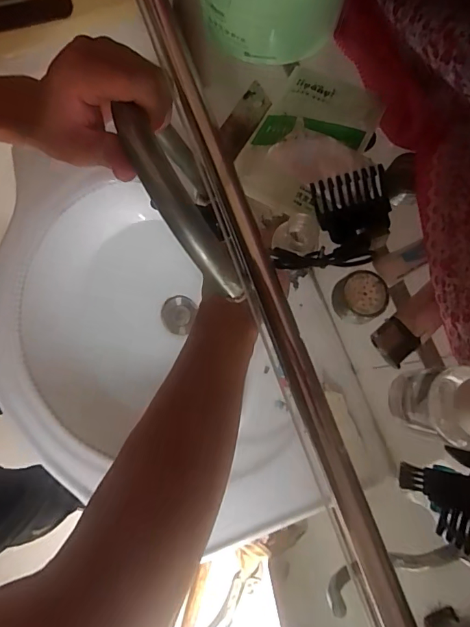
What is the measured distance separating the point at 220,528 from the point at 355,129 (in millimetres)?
500

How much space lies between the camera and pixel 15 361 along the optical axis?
0.601 metres

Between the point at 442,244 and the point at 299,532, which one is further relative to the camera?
the point at 299,532

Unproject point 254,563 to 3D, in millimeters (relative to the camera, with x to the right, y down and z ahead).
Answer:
(54, 632, 1276)

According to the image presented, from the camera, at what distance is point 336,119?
233 mm

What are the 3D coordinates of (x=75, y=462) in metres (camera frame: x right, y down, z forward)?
(-0.191, 0.172, 0.578)

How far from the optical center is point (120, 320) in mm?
917

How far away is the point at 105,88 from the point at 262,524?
51.3cm

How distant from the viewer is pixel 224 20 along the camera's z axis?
22.3cm

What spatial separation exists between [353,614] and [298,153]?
4.684ft

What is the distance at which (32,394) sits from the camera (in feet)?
1.954

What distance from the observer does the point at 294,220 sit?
23.2 cm

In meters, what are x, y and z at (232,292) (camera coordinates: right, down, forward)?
(-0.001, -0.016, 0.306)

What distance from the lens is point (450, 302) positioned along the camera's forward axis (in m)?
0.195

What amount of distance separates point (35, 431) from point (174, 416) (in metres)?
0.308

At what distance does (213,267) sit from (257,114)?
0.321ft

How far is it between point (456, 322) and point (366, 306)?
1.51 inches

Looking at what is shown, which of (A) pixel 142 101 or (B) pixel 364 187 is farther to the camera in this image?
(A) pixel 142 101

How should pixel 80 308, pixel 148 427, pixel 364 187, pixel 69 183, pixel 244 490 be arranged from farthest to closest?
pixel 80 308, pixel 69 183, pixel 244 490, pixel 148 427, pixel 364 187

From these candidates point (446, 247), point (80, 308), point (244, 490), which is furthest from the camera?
point (80, 308)

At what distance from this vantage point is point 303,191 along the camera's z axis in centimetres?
22.8

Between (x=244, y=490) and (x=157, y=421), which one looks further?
(x=244, y=490)

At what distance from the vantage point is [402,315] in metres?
0.214
